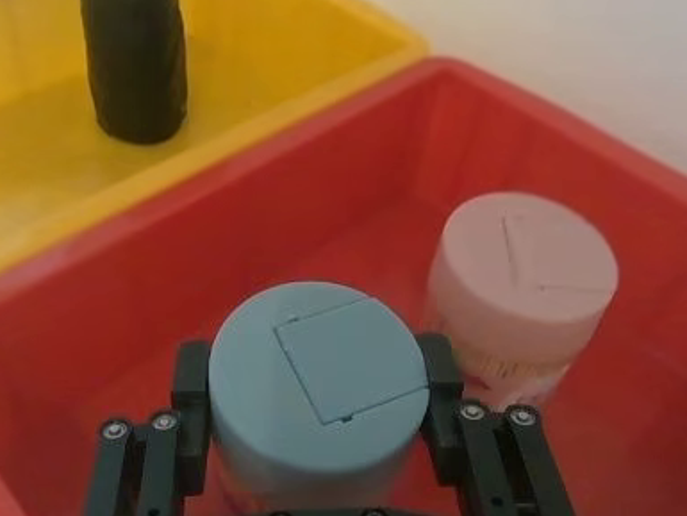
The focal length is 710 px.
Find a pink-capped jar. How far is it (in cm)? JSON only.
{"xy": [520, 277], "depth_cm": 19.4}
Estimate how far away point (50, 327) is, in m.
0.214
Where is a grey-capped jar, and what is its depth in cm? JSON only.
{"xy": [318, 375], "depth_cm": 16.3}
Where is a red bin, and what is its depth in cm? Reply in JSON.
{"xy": [33, 465], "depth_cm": 22.8}
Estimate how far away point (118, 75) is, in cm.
32.2
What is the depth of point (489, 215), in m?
0.211
